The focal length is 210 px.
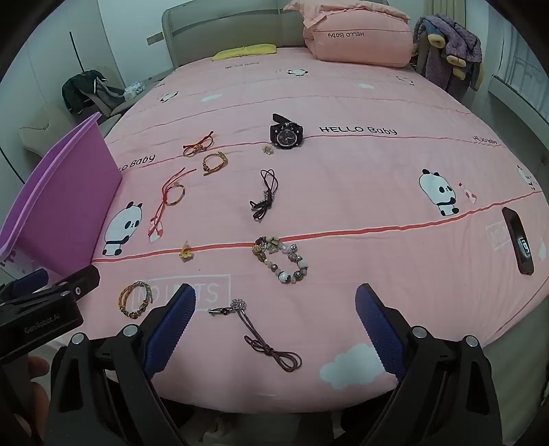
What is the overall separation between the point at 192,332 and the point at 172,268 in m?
0.10

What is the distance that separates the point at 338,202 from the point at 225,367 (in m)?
0.27

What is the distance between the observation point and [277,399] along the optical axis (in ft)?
0.57

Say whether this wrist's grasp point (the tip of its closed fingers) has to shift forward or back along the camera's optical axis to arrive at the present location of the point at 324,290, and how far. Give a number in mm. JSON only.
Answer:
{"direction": "forward", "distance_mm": 105}

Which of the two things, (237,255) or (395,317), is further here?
(237,255)

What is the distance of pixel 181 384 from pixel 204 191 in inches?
11.59

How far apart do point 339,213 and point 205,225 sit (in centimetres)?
19.4

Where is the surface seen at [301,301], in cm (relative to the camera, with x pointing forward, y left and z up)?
(23.1, -2.9, -7.7)

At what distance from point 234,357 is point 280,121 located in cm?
46.8

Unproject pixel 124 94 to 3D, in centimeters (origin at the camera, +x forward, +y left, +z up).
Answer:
(95.0, 108.1, 99.6)

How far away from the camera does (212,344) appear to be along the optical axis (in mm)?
211

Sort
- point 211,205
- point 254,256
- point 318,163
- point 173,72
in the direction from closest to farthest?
point 254,256 < point 211,205 < point 318,163 < point 173,72

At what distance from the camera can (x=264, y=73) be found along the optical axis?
745 millimetres

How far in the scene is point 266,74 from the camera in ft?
2.39

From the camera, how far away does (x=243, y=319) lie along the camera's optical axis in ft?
0.74

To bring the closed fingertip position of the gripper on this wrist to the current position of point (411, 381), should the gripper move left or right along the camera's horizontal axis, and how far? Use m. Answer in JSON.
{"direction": "right", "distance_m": 0.041}

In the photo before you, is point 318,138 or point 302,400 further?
point 318,138

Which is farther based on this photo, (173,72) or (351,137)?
(173,72)

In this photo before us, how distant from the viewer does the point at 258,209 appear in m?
0.30

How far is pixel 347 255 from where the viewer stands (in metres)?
0.25

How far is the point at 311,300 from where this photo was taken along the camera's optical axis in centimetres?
23.0

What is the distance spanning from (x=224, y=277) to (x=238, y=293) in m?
0.03

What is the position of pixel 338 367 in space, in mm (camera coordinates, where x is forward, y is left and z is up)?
(188, -67, -143)

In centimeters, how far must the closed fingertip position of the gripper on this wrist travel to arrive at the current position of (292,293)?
11.4

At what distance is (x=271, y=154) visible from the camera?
38.5 cm

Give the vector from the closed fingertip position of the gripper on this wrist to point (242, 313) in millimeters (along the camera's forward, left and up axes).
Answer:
(100, 40, -54)

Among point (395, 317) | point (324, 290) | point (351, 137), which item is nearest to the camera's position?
point (395, 317)
